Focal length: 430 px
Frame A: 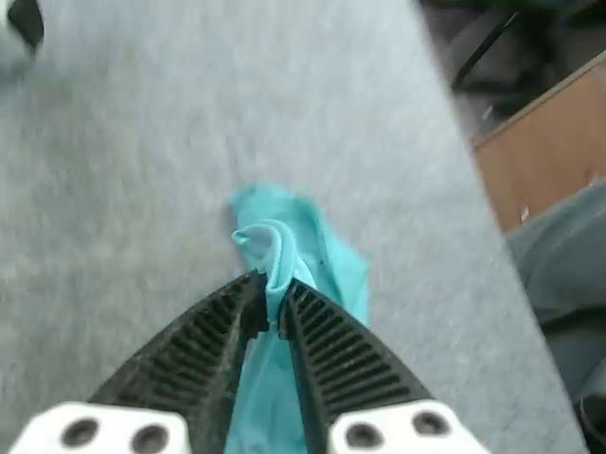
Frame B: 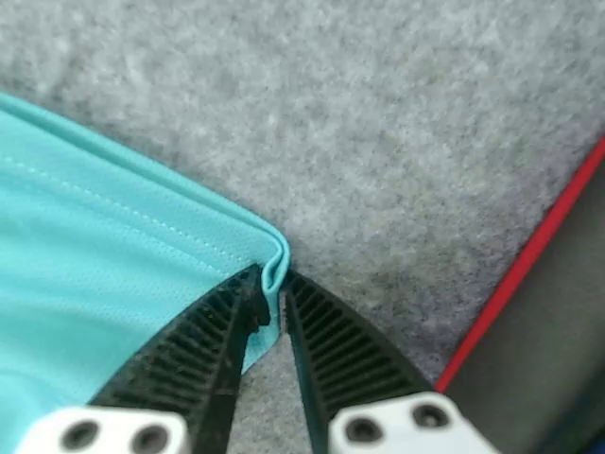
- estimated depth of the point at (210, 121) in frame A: 40.3 centimeters
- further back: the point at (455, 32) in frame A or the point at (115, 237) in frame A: The point at (455, 32) in frame A
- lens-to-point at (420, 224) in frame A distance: 45.2 centimeters
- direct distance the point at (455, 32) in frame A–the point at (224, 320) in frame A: 223.6 centimeters
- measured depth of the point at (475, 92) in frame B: 10.1 centimeters
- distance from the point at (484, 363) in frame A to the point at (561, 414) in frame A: 10.1 centimeters
